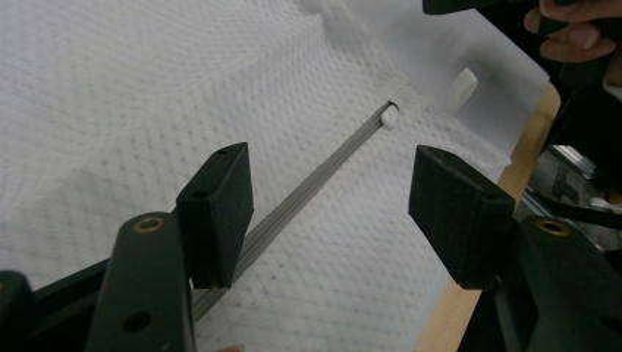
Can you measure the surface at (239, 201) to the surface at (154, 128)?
~87 mm

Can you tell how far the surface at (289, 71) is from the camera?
~201 mm

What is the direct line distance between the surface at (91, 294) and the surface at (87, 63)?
~143 mm

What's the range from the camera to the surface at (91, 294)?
~63 mm

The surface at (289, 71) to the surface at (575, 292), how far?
~180 mm

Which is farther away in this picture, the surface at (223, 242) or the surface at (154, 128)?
The surface at (154, 128)

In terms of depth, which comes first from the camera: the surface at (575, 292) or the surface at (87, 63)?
The surface at (575, 292)

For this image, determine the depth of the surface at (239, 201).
~96 mm

